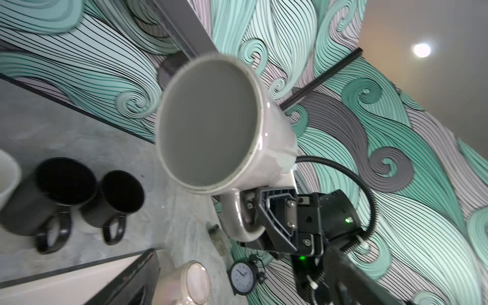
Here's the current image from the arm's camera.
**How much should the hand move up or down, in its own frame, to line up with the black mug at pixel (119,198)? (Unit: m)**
0.158 m down.

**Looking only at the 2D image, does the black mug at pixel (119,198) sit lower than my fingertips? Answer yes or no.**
No.

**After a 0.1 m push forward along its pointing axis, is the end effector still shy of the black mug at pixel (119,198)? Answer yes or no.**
Yes.

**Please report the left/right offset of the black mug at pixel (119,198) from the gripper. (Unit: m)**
0.263 m left.

